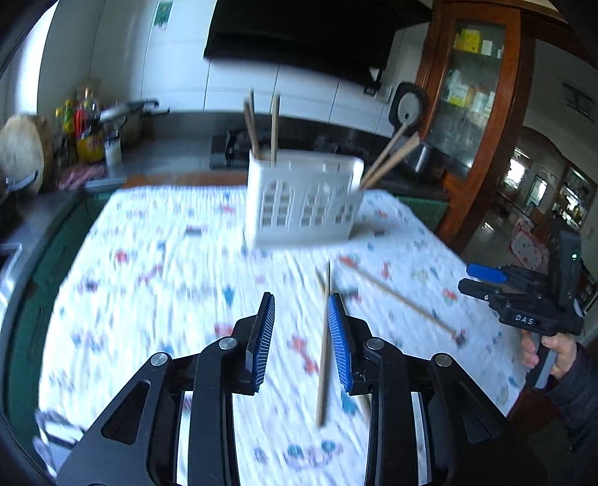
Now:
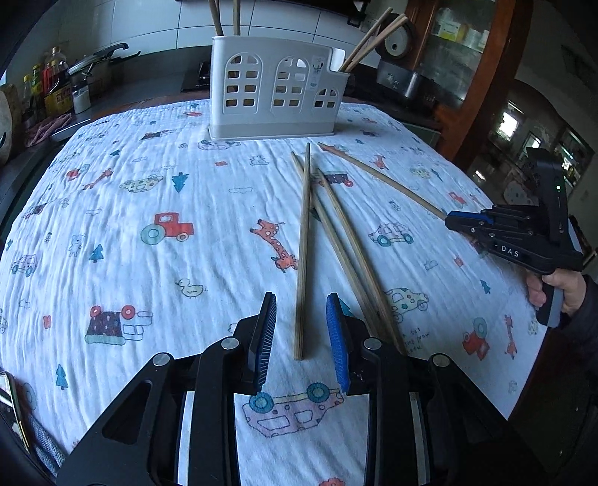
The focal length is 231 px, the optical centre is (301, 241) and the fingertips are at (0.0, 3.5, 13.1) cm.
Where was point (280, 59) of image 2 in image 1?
[309, 187]
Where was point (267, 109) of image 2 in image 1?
[296, 228]
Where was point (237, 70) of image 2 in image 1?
[273, 195]
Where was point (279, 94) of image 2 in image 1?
[306, 214]
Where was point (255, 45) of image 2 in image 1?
[288, 175]
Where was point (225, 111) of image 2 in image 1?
[261, 228]
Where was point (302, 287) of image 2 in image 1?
[322, 383]
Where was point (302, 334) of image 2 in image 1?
[320, 413]
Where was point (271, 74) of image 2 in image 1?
[301, 200]
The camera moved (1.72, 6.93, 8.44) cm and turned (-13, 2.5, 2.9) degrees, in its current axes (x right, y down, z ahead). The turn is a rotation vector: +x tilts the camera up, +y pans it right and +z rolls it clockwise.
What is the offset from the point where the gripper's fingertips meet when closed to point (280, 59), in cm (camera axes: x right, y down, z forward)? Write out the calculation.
Match in image 1: (309, 187)
Lens distortion: too large to triangulate
Estimated depth ≈ 21.1 cm
Right of the camera ≈ -2.6 cm
Down from the camera ≈ -21.7 cm
From the fingertips = (right, down, depth) − fingertips = (-2.6, -21.7, 21.1) − (0.0, 3.5, 13.1) = (-2.6, -25.2, 8.0) cm
Between the fingers? no
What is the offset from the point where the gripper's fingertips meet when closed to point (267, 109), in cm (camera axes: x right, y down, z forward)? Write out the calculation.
Match in image 1: (296, 228)
Lens distortion: too large to triangulate
Estimated depth ≈ 26.3 cm
Right of the camera ≈ -4.4 cm
Down from the camera ≈ -17.2 cm
From the fingertips = (right, down, depth) − fingertips = (-4.4, -17.2, 26.3) − (0.0, 3.5, 13.1) = (-4.4, -20.7, 13.2) cm
Between the fingers? no
